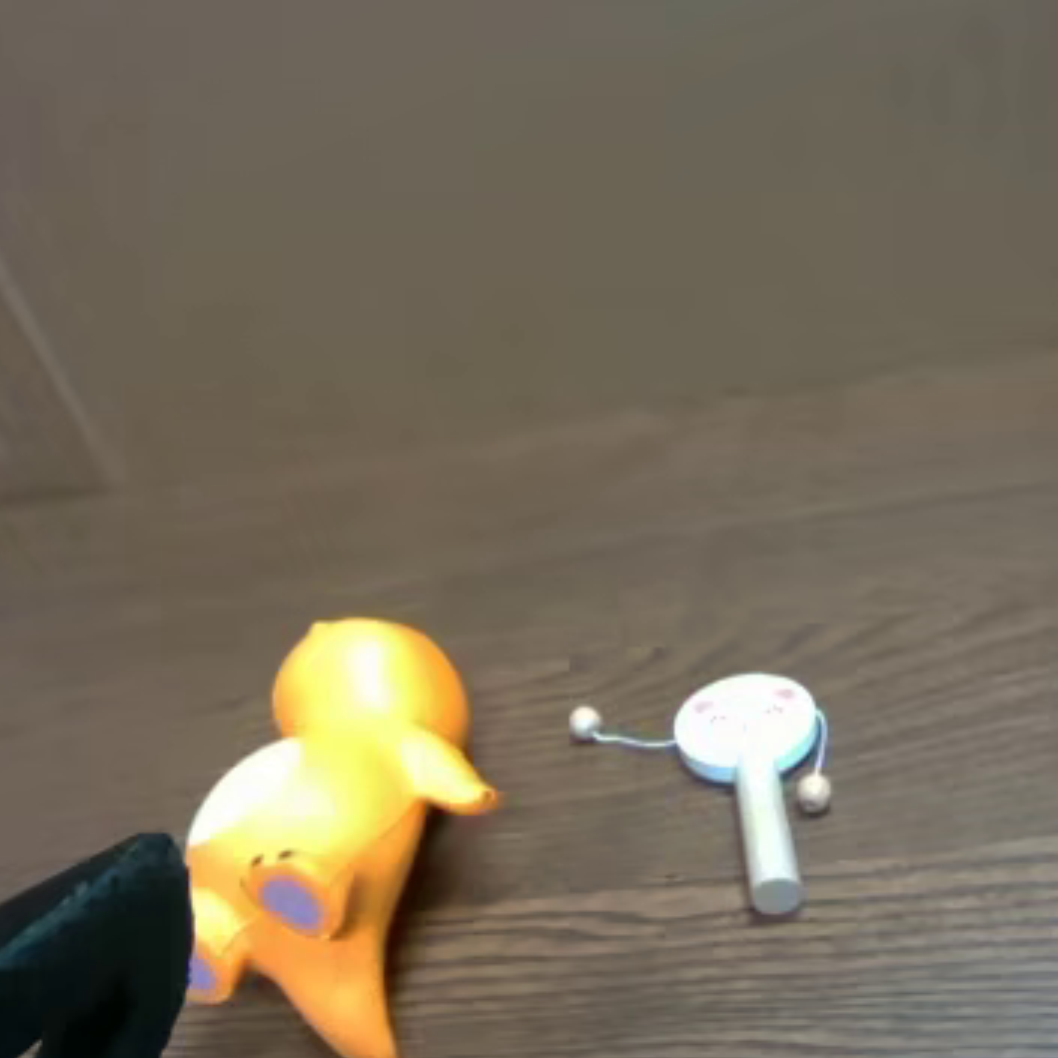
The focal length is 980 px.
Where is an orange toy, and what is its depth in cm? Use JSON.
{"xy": [310, 822], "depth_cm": 24.7}
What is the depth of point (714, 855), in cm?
30.4
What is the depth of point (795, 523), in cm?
46.4
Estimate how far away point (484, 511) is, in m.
0.531
